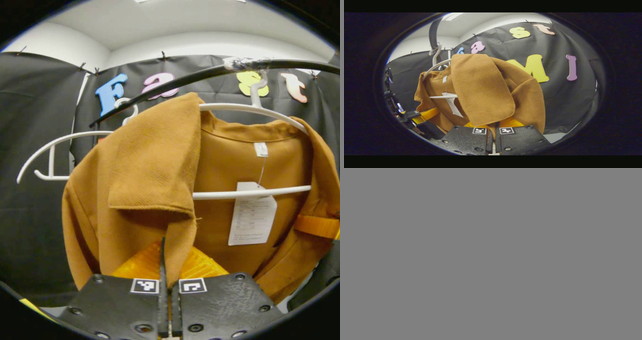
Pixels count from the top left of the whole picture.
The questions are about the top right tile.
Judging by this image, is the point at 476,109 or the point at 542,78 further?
the point at 542,78

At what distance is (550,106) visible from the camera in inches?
17.81

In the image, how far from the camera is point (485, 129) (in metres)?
0.072

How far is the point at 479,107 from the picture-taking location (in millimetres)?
85

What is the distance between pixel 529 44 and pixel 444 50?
110.3 cm

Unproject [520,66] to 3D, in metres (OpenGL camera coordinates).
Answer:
(0.215, 0.216, -0.510)

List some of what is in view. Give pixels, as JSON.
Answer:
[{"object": "hanger", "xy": [437, 65]}, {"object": "dark rail", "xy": [432, 30]}]

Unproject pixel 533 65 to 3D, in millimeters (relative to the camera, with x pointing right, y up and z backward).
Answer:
(320, 216, -447)

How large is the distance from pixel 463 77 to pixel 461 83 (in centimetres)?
1.0

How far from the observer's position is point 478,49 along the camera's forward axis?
0.629 m

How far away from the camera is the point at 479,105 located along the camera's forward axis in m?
0.085

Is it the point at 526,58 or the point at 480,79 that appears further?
the point at 526,58

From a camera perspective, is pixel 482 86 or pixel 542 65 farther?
pixel 542 65

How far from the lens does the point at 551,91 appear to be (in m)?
0.425

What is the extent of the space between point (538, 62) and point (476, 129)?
0.590 m

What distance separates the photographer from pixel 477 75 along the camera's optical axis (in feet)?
0.301

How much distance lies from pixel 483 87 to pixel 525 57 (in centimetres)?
54.0

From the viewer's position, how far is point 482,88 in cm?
9.1
